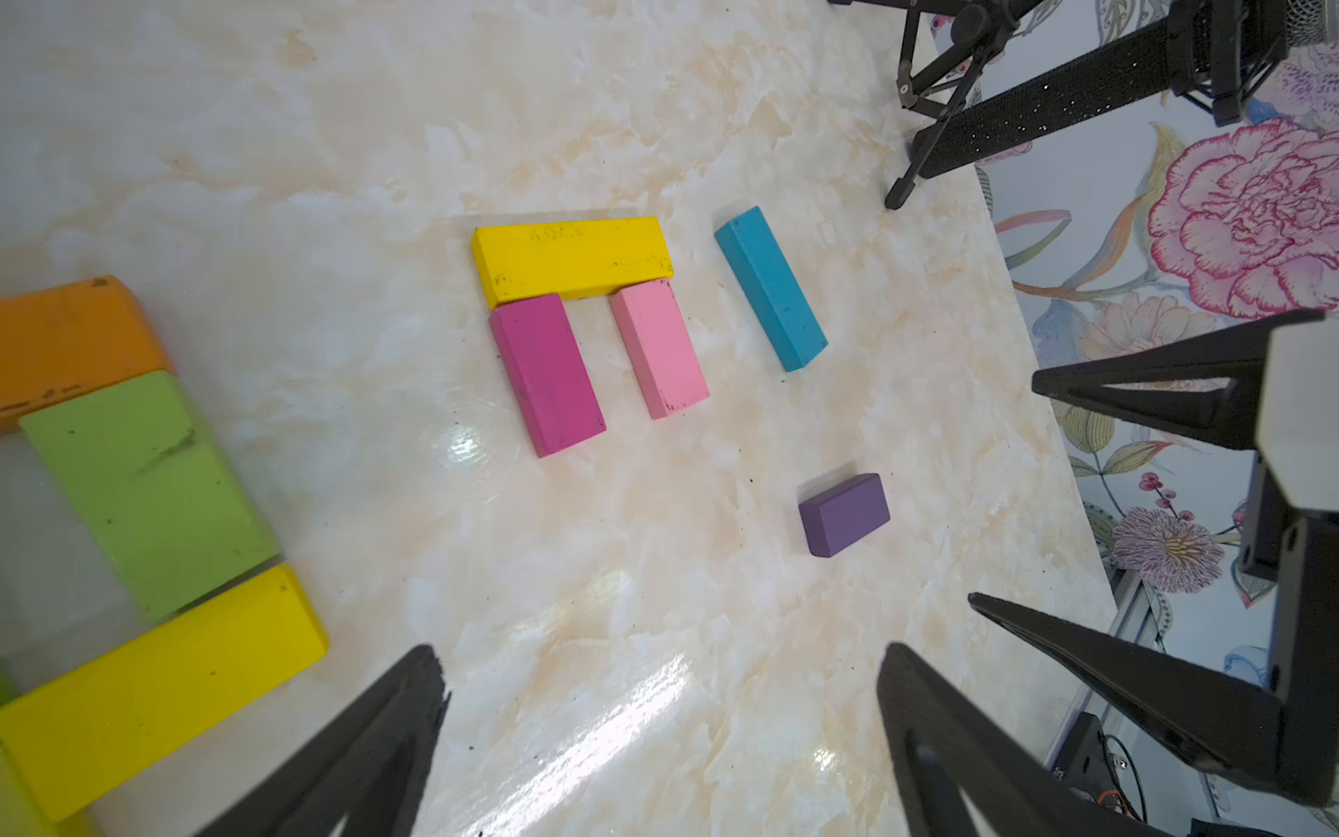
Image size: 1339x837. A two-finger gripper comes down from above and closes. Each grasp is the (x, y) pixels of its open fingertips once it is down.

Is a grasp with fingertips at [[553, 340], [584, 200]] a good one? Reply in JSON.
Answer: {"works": false, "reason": "finger_hits_object"}

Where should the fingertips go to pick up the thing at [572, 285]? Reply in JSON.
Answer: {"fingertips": [[598, 331], [685, 313]]}

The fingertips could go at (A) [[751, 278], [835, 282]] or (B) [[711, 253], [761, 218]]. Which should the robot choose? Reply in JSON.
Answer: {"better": "B", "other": "finger_hits_object"}

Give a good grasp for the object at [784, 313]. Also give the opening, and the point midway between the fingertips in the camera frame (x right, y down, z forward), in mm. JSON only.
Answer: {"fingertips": [[718, 295], [811, 301]], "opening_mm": 76, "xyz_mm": [63, -62, 281]}

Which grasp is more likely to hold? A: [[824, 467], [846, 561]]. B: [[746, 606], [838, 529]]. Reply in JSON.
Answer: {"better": "A", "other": "finger_hits_object"}

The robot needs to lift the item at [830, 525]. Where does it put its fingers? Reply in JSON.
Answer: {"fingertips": [[828, 467], [852, 555]]}

